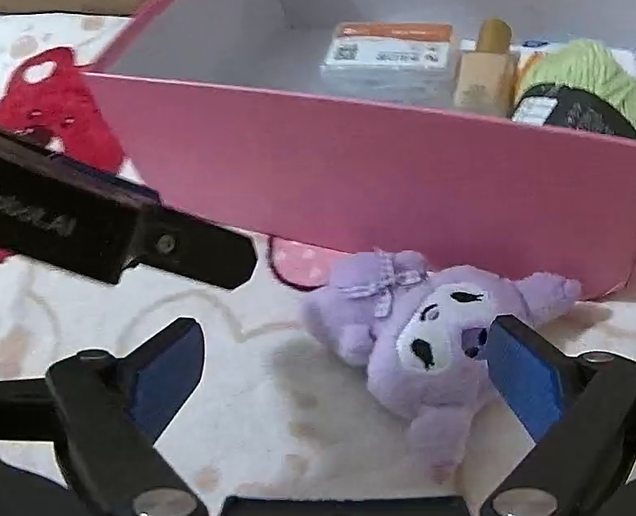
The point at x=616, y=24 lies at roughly 34.6 cm from the camera.
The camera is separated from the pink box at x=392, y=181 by 26.3 cm.
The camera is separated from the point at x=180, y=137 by 30.4 cm.
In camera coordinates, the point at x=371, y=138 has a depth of 24.6 cm.
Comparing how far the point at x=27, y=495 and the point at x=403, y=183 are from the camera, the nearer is the point at x=27, y=495.
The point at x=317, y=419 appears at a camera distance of 26.7 cm.
